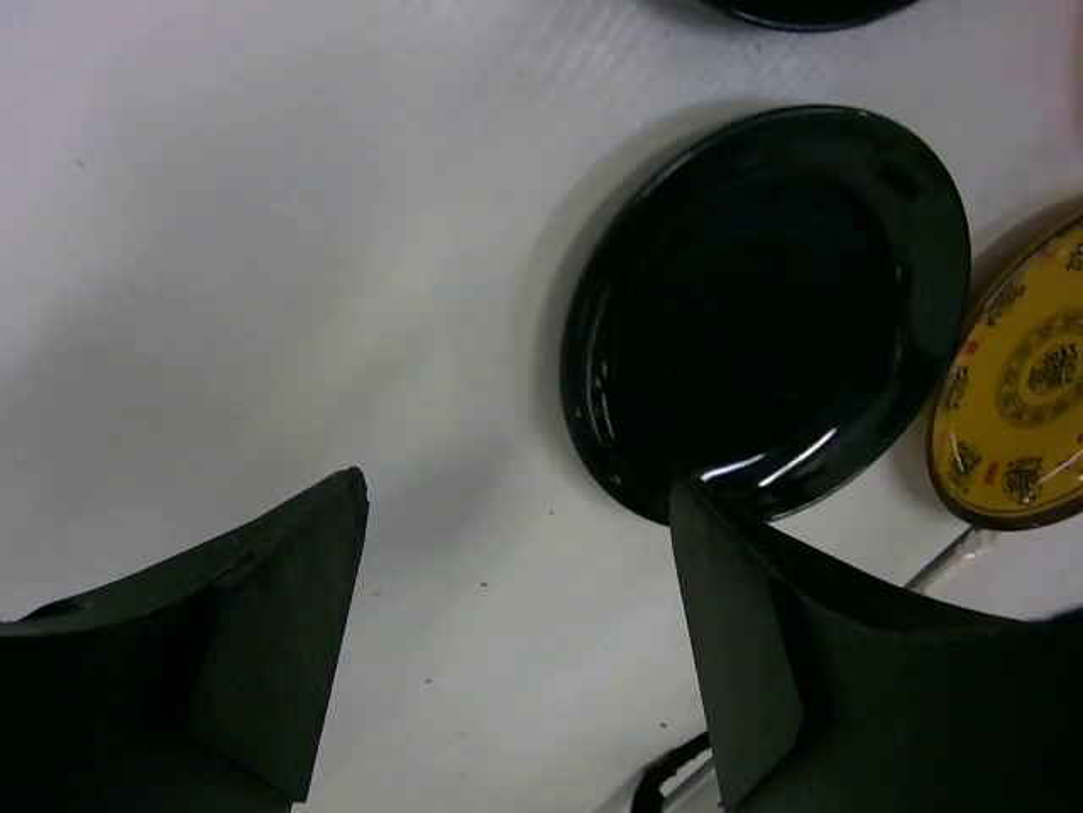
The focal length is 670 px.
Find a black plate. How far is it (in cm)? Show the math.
Position in the image: (765, 320)
Edge pixels: (600, 481), (930, 151)
Apparent size = √((930 − 600)² + (481 − 151)²) = 467 px
True size ≈ 15.0 cm
Distance = focal length × true size / apparent size = 670 × 15.0 / 467 = 21.5 cm
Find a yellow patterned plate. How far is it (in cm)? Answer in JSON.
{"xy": [1006, 439], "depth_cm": 29.4}
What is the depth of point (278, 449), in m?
0.212
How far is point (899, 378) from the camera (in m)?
0.250
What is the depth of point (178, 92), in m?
0.162
